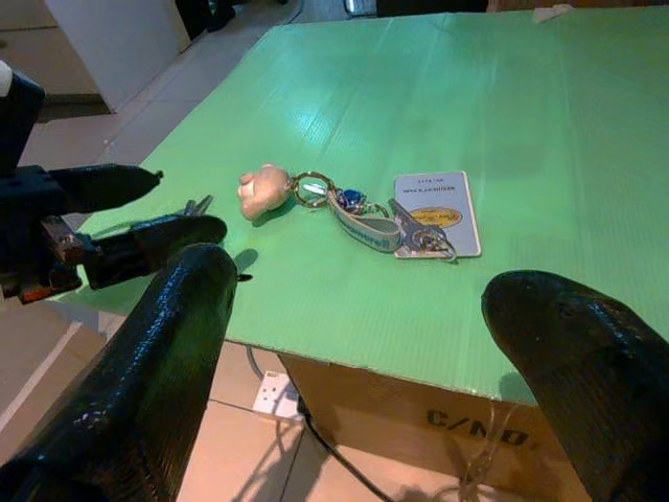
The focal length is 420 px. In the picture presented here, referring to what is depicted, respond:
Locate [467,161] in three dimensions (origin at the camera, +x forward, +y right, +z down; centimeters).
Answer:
(30.3, 9.7, -6.5)

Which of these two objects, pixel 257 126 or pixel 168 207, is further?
pixel 257 126

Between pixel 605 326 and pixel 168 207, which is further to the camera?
pixel 168 207

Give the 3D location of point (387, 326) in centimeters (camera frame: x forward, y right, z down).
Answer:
(22.4, 2.8, 4.0)

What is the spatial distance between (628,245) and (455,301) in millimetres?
105

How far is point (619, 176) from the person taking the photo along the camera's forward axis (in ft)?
0.887

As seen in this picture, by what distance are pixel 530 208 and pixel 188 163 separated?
276 millimetres

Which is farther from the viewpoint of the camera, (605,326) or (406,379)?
(406,379)

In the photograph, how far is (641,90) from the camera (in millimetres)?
328

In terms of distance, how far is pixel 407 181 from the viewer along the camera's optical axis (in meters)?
0.298

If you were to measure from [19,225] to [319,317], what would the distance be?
0.488ft

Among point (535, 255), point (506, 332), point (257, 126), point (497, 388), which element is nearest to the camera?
point (506, 332)

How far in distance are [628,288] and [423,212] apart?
118 mm

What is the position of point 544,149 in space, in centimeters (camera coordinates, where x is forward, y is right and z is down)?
(30.0, 15.1, -7.3)

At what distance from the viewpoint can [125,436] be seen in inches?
2.22

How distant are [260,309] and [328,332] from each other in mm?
45

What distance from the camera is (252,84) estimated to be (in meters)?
0.454

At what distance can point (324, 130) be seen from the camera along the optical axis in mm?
364

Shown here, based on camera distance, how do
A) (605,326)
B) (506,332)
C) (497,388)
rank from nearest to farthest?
(605,326)
(506,332)
(497,388)

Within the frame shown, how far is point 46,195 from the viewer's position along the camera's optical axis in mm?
191

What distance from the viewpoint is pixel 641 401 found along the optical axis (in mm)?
61

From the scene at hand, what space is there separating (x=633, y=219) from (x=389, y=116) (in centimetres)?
19.8

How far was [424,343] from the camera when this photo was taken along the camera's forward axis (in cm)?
21.4
